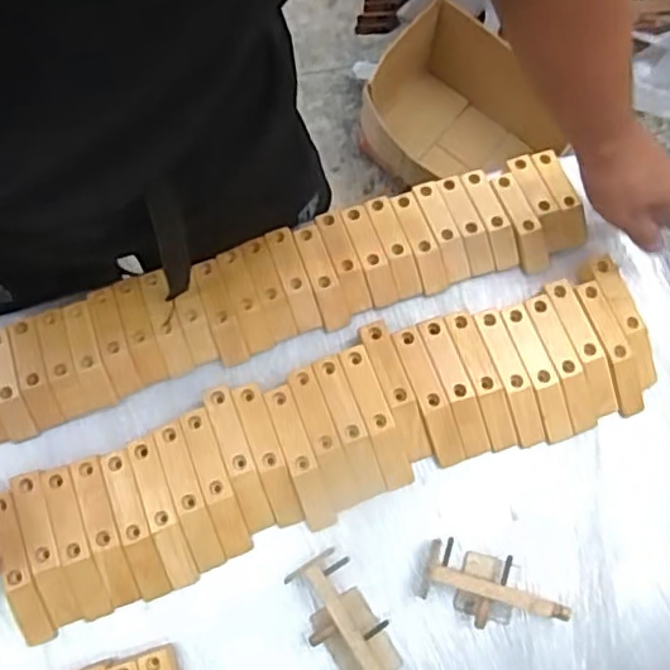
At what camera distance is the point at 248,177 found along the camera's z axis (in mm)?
578

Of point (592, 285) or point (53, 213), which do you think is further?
point (592, 285)

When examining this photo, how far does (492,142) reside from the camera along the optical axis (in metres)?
1.503

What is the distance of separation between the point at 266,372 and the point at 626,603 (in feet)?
1.227

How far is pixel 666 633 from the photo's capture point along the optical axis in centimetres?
61.7

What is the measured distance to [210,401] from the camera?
2.081 ft

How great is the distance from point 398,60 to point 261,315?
101.0 cm

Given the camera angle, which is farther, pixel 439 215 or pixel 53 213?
pixel 439 215

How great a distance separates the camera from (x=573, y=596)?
0.612m

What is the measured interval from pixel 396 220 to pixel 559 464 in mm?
271

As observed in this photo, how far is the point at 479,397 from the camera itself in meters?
0.633

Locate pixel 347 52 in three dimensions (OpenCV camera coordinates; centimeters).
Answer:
(2.6, -61.1, 154.2)

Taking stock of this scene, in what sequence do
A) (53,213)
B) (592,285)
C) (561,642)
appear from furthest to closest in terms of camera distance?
(592,285), (561,642), (53,213)

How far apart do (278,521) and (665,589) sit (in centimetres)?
34.3

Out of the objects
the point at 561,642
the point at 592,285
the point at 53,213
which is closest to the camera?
the point at 53,213

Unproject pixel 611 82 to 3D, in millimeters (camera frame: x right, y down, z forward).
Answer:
(199, -182, 515)

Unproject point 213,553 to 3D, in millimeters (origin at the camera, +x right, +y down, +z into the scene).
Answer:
(-104, 187, 611)

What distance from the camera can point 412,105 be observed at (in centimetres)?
153.0

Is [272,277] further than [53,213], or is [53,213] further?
[272,277]

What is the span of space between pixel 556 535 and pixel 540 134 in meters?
1.011

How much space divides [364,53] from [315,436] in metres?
1.163

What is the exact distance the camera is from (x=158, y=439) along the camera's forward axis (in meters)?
0.623

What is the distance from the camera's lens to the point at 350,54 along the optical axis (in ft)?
5.062
